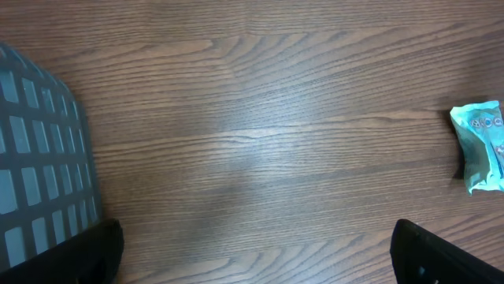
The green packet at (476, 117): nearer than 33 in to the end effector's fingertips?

Yes.

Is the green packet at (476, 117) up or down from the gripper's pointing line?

Down.

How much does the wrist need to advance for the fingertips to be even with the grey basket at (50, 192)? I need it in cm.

9.3 cm.

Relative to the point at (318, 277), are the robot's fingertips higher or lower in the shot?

Higher.

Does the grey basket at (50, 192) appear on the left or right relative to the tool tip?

Left.

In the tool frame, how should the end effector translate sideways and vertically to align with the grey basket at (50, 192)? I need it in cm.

Left: 16.2 cm, down: 5.3 cm.

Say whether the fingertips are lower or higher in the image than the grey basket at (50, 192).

Lower.

